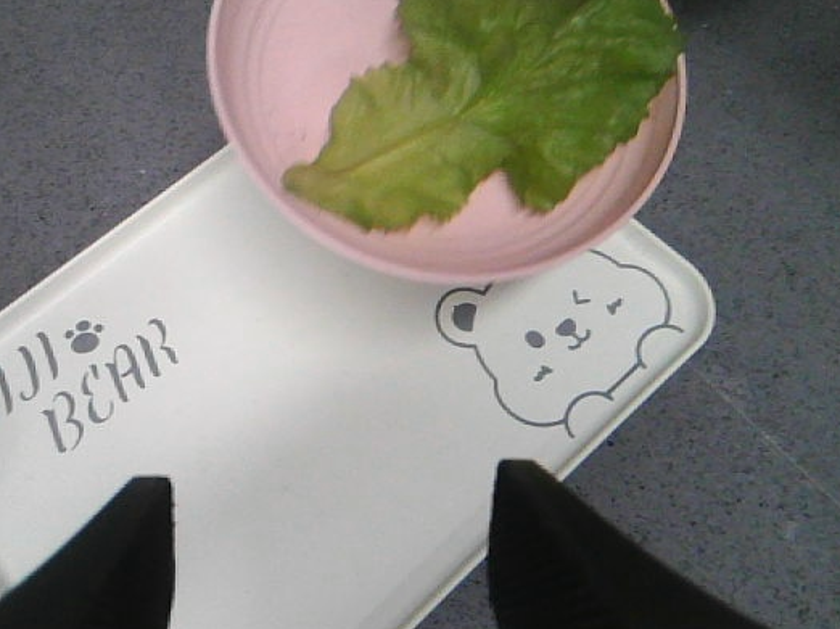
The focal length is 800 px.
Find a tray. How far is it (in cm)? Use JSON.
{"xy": [330, 409], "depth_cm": 40.8}
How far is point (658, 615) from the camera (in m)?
0.078
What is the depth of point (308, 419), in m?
0.406
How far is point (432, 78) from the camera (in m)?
0.332
